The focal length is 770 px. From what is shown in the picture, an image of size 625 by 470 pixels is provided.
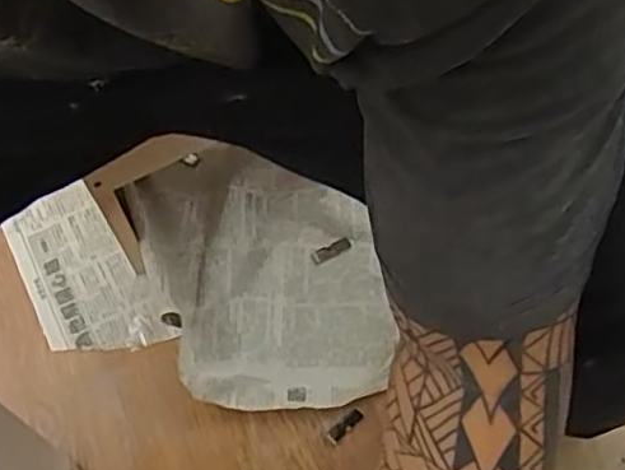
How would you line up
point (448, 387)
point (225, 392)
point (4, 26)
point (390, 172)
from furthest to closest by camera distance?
point (225, 392) > point (448, 387) > point (4, 26) > point (390, 172)

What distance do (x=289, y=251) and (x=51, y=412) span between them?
0.300m

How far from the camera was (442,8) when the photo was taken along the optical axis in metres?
0.200

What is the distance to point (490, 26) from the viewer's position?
200 millimetres

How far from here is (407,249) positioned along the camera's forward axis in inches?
11.80

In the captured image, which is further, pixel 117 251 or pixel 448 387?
pixel 117 251

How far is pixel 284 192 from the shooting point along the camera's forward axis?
0.890 meters

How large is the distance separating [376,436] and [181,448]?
19.4cm

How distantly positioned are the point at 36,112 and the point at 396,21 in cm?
32.4

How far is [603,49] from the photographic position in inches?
8.79

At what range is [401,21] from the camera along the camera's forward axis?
208 mm

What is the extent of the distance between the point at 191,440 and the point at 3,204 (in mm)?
375

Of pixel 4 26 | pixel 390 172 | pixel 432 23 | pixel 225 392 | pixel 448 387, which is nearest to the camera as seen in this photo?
pixel 432 23

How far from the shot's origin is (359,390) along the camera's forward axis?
2.544 feet

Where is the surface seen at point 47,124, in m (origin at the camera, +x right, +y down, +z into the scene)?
(-0.161, -0.067, 0.472)

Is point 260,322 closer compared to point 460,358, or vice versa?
point 460,358

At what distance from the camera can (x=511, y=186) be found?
10.29 inches

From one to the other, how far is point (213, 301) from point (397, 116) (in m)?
0.601

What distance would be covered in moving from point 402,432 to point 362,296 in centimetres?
44.7

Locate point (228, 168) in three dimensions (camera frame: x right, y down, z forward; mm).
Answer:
(-100, -79, 924)

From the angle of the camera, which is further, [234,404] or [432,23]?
[234,404]

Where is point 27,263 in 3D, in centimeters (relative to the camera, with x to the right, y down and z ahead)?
(-32.5, 3.2, 88.2)

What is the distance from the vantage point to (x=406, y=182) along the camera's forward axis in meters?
0.275
